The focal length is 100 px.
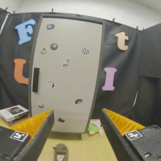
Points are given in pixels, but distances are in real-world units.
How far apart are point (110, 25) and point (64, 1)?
785 mm

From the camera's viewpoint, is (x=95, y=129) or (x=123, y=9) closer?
(x=95, y=129)

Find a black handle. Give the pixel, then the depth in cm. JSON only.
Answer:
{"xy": [35, 80], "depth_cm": 52.3}

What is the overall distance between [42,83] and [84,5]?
1323 millimetres

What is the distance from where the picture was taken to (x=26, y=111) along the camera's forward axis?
781mm

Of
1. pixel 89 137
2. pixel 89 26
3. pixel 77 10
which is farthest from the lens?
pixel 77 10

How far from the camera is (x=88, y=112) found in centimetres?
60.0

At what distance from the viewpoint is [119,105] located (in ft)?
3.78

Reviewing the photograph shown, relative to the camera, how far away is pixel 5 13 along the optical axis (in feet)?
2.20

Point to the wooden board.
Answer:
(87,150)

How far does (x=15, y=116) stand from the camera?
65.1 cm

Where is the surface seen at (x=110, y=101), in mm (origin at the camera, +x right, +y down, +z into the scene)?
(369, 295, 1140)

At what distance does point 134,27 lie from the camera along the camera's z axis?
1.05m

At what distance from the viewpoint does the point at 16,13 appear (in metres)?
0.82

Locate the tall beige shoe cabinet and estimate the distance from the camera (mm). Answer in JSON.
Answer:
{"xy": [67, 74], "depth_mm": 544}

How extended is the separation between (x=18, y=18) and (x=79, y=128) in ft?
5.16

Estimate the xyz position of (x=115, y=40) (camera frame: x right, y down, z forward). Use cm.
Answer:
(43.4, -54.1, 105.3)

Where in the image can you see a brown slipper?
(60, 154)

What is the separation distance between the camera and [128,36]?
105.1 cm

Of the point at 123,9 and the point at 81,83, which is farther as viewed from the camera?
the point at 123,9

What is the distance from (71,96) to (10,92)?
2.791 ft
